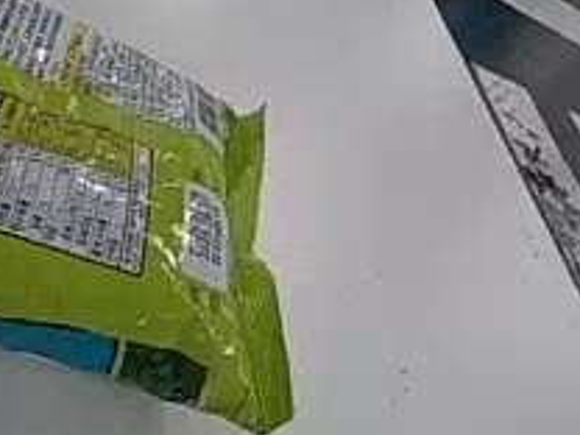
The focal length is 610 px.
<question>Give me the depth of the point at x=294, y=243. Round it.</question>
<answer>13 inches</answer>
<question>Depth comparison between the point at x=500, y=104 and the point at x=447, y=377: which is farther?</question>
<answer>The point at x=500, y=104</answer>
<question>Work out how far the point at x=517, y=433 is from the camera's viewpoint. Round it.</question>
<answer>14 inches</answer>
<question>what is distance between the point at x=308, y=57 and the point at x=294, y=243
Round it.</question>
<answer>7 inches</answer>
